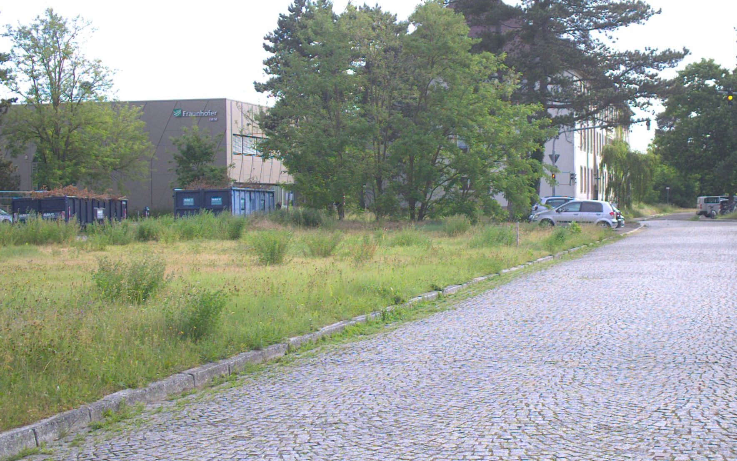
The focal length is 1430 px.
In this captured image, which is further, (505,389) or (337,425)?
(505,389)

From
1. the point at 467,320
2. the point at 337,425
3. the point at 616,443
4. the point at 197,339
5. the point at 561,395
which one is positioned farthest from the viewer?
the point at 467,320

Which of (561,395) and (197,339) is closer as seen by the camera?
(561,395)

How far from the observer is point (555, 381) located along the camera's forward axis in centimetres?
1196

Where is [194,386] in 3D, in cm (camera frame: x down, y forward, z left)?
(134, 1236, 151)

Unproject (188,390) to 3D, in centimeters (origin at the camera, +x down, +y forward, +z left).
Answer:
(137, 1232, 155)

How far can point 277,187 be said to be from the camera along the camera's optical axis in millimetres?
61812

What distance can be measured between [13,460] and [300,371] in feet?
15.3

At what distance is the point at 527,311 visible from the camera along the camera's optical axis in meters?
19.5

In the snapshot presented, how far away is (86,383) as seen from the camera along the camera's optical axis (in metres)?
11.3

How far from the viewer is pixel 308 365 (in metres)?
13.9

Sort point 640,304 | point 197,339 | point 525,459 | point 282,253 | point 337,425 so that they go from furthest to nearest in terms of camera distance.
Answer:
1. point 282,253
2. point 640,304
3. point 197,339
4. point 337,425
5. point 525,459

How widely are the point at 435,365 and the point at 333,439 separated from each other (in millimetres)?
4303

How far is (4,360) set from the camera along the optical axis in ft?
36.6

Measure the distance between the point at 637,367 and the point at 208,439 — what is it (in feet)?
16.1

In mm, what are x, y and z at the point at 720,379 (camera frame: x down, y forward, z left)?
(1240, 11973, -2958)

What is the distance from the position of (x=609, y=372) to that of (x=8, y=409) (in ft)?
17.8

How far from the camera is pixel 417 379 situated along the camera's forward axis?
12263 mm

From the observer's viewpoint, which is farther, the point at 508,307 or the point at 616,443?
the point at 508,307

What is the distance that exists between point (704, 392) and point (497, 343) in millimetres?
4210

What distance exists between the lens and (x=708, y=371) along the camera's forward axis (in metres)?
12.6

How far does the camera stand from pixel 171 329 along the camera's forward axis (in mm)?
14001

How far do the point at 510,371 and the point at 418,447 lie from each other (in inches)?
158
